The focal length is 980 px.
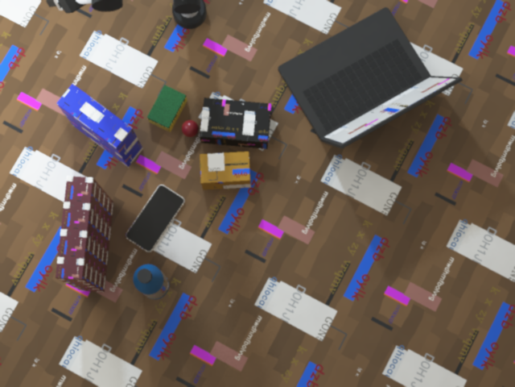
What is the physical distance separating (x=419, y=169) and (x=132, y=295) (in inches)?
28.69

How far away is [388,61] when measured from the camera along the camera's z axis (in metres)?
2.325

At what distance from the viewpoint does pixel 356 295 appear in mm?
2231

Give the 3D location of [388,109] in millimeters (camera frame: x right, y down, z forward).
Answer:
(296, -190, 2208)

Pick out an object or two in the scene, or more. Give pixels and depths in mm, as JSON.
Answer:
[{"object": "box", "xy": [224, 170], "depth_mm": 2212}]

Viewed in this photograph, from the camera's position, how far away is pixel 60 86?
2.334m

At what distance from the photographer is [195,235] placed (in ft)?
7.419

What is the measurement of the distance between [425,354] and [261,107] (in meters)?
0.673

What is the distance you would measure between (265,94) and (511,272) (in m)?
0.704

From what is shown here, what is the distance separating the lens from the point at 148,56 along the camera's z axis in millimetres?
2347

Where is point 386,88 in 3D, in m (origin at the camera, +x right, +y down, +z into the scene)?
(0.306, -0.249, 2.312)

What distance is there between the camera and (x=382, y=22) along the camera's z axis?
2.344 metres

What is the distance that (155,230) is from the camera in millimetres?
2256

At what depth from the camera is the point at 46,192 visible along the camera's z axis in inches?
89.96

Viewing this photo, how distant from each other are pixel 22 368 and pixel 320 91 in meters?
0.939
